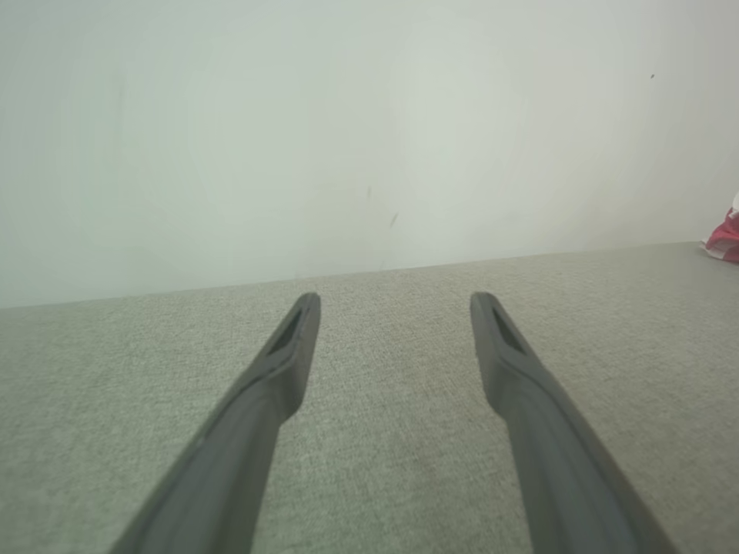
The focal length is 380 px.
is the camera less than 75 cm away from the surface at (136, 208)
Yes
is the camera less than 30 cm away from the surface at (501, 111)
No
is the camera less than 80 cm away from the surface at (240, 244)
Yes
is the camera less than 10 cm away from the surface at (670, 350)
No
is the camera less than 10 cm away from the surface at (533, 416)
Yes
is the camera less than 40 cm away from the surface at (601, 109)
No
